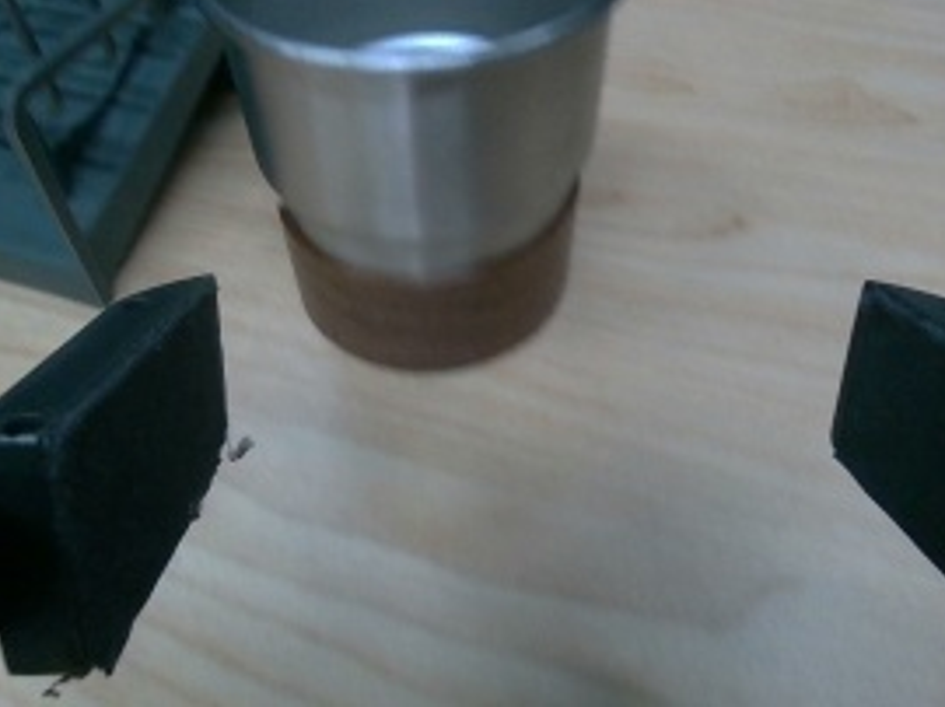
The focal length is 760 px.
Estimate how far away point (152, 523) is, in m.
0.073
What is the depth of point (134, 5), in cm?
17.2
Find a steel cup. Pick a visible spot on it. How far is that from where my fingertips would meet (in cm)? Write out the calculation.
Where the fingertips would meet: at (514, 330), depth ≈ 11.2 cm
Steel cup: at (425, 113), depth ≈ 11.8 cm
Forward = object depth - fingertip depth = 11.8 - 11.2 = 0.6 cm
Right of the fingertips ≈ -1.3 cm
Down from the fingertips ≈ -3.3 cm
Total distance = √(forward² + right² + down²) = √(0.6² + (-1.3)² + (-3.3)²) = 3.6 cm
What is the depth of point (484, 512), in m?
0.151
